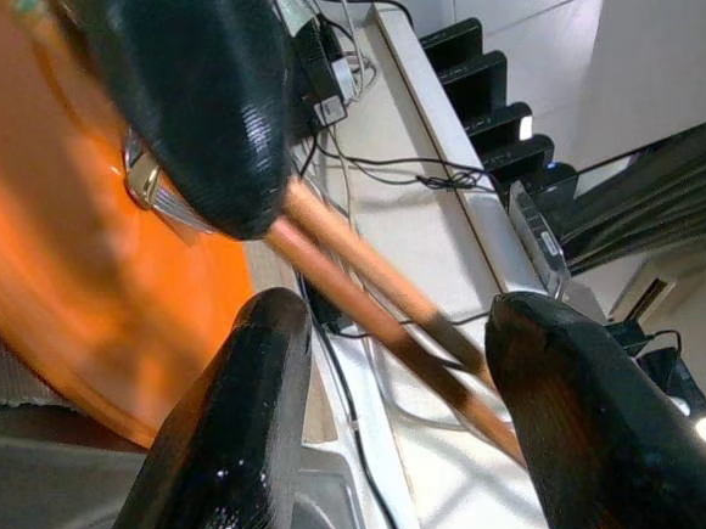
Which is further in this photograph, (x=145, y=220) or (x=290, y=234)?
(x=145, y=220)

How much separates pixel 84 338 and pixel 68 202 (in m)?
0.058

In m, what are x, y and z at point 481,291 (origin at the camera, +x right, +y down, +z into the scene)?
(0.148, 0.031, 0.562)

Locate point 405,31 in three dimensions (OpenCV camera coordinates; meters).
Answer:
(0.084, -0.370, 0.770)

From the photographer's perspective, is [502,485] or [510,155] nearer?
[502,485]

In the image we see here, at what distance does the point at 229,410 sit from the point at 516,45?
98.2 cm

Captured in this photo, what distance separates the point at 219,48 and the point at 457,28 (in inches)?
31.51

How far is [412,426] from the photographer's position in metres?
0.520

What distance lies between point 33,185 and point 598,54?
1.038m

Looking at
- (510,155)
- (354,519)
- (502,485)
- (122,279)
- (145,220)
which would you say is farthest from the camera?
(510,155)

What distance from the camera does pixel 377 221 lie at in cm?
62.8

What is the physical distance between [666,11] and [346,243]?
3.612 feet

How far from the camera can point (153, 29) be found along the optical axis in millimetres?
77

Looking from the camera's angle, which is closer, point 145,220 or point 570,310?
point 570,310

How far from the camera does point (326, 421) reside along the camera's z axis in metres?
0.408

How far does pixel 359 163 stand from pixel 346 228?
1.943 feet

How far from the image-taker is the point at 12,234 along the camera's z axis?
0.156 metres

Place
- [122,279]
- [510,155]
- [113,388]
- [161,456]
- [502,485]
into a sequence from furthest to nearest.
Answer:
1. [510,155]
2. [502,485]
3. [122,279]
4. [113,388]
5. [161,456]

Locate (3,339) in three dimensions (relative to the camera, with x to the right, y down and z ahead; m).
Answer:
(-0.099, 0.021, 0.139)

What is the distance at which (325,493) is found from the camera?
1.237 ft

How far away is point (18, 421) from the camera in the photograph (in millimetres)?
139

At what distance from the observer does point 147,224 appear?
0.809 ft

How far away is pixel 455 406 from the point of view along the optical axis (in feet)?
0.353
